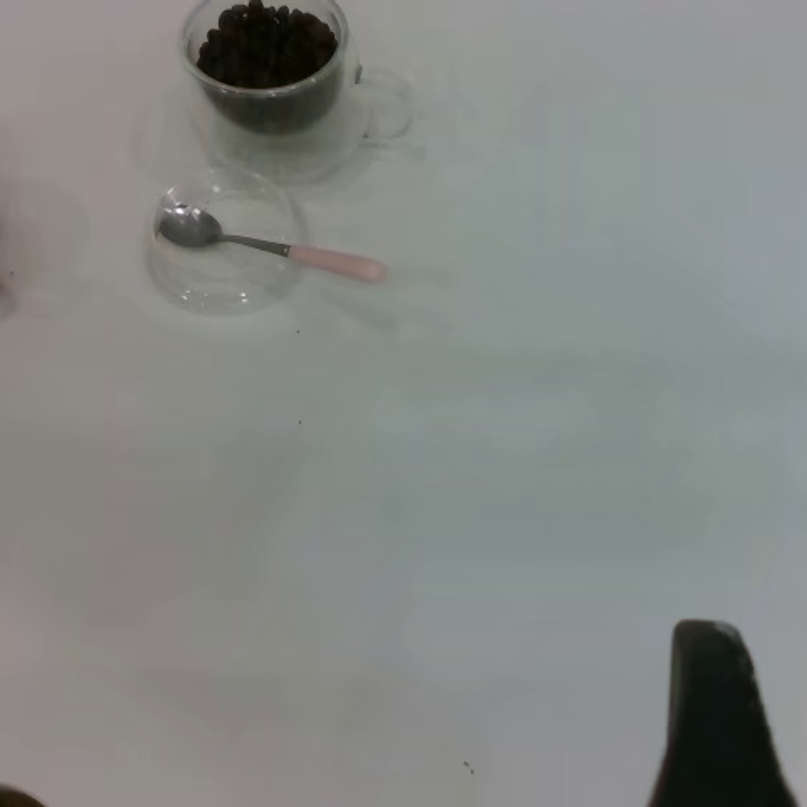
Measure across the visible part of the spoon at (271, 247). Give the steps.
Physical span ≈ 12.8 cm
Opposite edges: (158, 219), (383, 275)
Span in pixels = √((383 - 158)² + (275 - 219)²) = 232 px
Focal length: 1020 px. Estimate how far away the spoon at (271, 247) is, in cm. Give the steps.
Depth = focal length · physical span / span in pixels = 1020 · 12.8 / 232 = 56.3 cm
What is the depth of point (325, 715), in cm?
44.1
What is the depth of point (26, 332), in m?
0.525
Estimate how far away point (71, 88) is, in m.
0.604
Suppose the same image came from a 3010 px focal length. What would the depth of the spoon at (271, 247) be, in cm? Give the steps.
Depth = focal length · physical span / span in pixels = 3010 · 12.8 / 232 = 166.1 cm
